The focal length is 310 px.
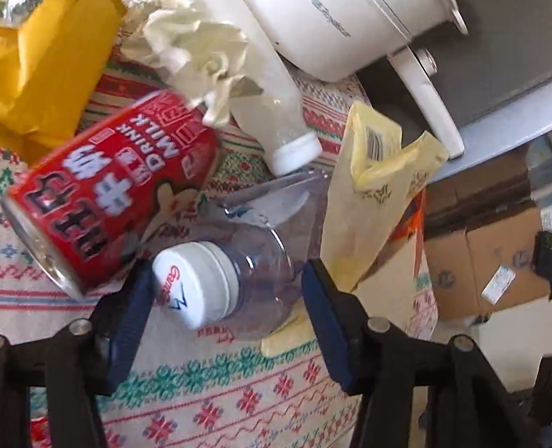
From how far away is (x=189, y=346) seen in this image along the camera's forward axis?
0.144m

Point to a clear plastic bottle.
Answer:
(242, 269)

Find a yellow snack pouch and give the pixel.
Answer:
[372,193]

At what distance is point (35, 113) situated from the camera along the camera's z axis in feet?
0.264

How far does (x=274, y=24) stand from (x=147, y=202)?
0.706 ft

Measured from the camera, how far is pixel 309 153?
0.190 m

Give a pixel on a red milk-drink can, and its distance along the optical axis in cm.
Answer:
(119,183), 8.8 cm

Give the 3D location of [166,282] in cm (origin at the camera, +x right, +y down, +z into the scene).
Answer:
(-3.6, 2.1, 9.9)

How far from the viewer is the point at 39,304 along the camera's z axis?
96mm

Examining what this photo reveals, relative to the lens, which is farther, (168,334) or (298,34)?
(298,34)

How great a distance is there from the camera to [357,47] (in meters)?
0.246

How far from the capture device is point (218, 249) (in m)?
0.107

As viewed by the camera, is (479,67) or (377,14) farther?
(479,67)

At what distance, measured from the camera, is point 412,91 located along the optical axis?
34.5cm

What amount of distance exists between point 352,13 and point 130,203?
0.757ft

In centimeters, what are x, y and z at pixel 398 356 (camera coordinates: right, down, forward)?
(3.3, 3.5, 7.1)

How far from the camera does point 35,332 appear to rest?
0.091 m

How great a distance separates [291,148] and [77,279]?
0.143 meters

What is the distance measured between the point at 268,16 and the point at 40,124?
215 millimetres

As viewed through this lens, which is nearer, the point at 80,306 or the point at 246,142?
the point at 80,306
